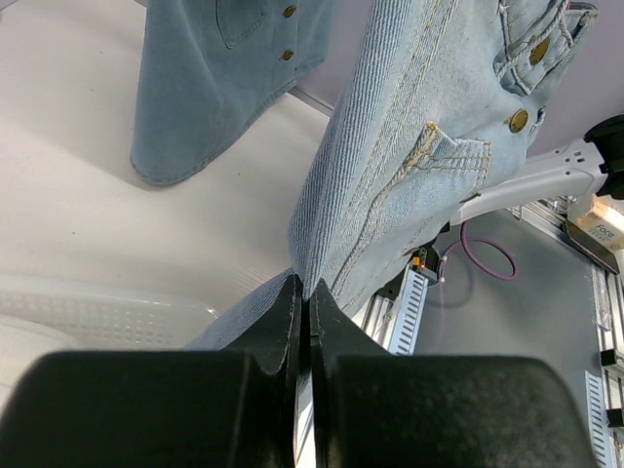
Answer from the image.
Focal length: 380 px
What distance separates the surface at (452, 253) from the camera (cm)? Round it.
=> It's 70cm away.
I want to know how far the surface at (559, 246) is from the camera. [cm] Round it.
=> About 83cm.
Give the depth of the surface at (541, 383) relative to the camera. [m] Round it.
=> Somewhere near 0.03m.
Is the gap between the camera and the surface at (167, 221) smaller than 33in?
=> Yes.
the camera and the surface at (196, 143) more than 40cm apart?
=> Yes.
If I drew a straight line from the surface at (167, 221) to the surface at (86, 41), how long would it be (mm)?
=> ~369mm
